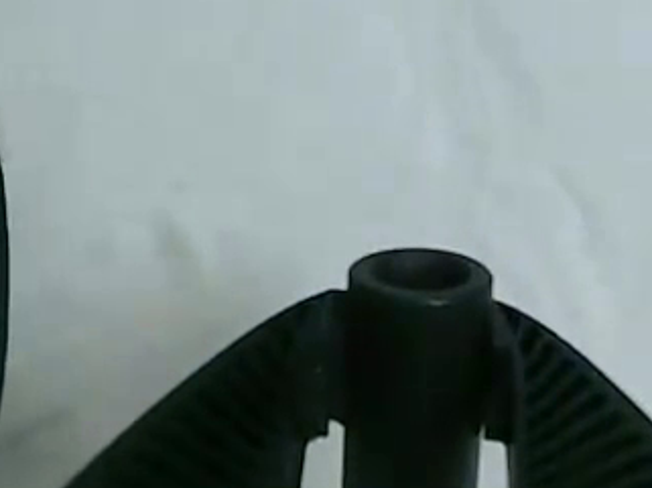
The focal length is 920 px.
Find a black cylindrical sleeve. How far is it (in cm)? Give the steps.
Pixel: (417, 419)
Edges: (346, 399), (484, 399)
Span in pixels = 484 - 346 = 138 px
True span ≈ 1.9 cm
Distance from the camera = focal length · true span / span in pixels = 920 · 1.9 / 138 = 12.7 cm
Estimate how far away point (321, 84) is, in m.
0.207
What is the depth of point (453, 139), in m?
0.200
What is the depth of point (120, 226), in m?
0.206
